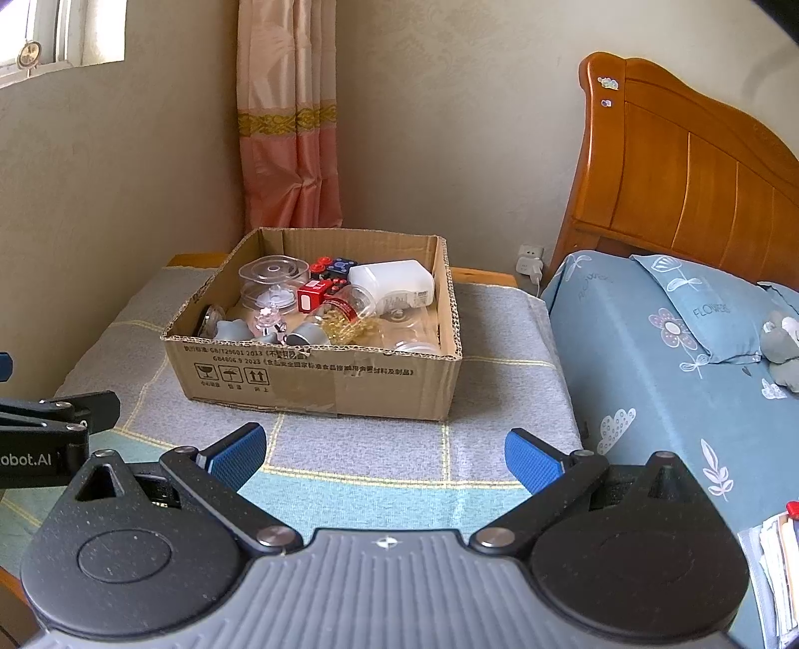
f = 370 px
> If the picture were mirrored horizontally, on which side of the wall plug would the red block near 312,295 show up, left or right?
Right
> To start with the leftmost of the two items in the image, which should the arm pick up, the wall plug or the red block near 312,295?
The red block
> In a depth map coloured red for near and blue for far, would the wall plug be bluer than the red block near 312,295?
Yes
